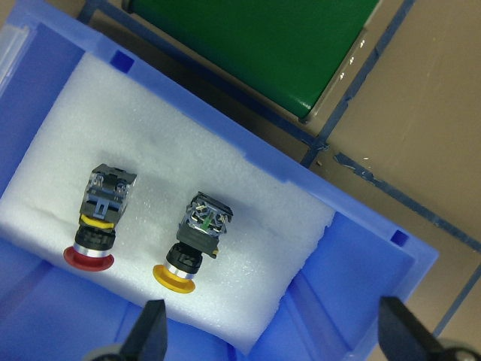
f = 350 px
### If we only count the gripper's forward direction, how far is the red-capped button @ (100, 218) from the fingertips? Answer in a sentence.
The forward offset of the red-capped button @ (100, 218) from the gripper's fingertips along the gripper's axis is 105 mm.

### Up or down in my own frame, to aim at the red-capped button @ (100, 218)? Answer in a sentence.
For pointing at the red-capped button @ (100, 218), the required shift in the wrist image is up.

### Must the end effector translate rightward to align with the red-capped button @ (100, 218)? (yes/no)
no

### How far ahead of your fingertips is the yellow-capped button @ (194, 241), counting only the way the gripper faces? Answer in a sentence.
Ignoring sideways offset, the yellow-capped button @ (194, 241) is ahead of the fingertips along the approach axis by 121 mm.

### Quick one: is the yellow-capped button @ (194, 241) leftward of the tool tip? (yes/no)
yes

